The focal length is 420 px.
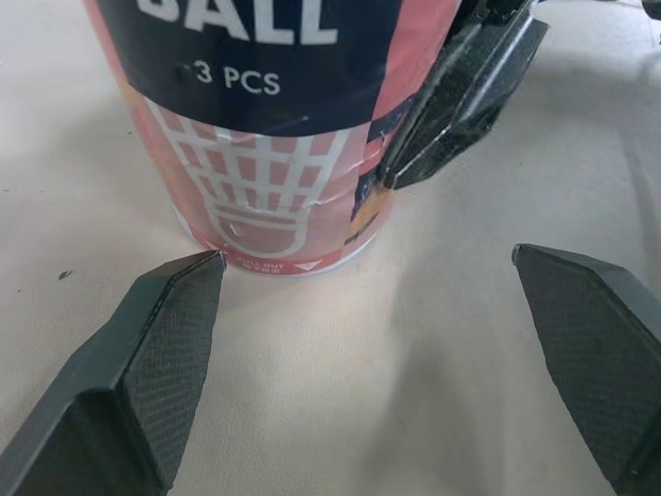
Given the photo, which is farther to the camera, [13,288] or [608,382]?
[13,288]

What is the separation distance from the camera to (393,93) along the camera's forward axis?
0.228 feet

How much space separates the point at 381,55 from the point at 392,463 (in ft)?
0.26

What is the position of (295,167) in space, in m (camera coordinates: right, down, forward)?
(-0.006, -0.014, 0.075)

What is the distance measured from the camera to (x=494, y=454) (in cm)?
9.3

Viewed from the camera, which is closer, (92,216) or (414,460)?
(414,460)

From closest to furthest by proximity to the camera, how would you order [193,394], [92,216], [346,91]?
[346,91], [193,394], [92,216]

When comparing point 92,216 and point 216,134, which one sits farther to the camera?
point 92,216

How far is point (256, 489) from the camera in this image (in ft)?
0.27

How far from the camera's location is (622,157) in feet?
0.58

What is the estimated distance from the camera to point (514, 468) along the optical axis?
0.09m

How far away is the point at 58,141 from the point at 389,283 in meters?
0.12

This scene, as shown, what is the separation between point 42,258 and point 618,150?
0.720 ft

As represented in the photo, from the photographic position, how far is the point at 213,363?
9.9cm

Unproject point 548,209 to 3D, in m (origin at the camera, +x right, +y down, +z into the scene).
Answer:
(0.078, -0.014, 0.148)

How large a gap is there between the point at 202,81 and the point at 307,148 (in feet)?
0.06

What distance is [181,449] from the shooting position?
77mm

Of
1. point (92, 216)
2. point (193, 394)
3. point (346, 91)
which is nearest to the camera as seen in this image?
point (346, 91)

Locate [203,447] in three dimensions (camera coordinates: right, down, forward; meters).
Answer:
(-0.026, 0.041, 0.086)

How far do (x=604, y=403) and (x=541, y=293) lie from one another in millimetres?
28

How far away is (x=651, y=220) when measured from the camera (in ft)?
0.50

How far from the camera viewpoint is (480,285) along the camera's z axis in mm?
124

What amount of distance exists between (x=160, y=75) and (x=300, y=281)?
2.60 inches
